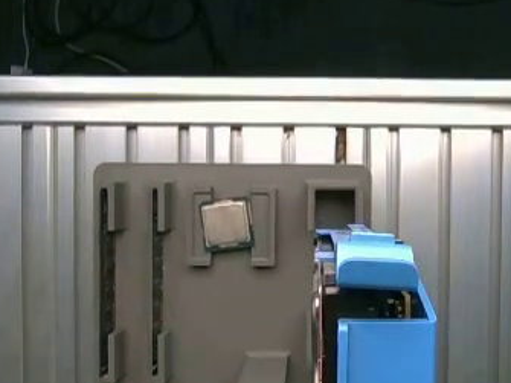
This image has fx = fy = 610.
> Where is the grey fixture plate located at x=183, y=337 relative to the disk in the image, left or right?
left
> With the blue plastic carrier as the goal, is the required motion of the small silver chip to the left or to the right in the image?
right
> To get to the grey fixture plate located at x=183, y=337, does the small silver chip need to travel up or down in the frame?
down
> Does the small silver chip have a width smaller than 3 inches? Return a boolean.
true
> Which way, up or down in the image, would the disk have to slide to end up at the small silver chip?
up
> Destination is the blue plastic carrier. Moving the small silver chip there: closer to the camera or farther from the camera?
closer
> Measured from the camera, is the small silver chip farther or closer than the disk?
farther
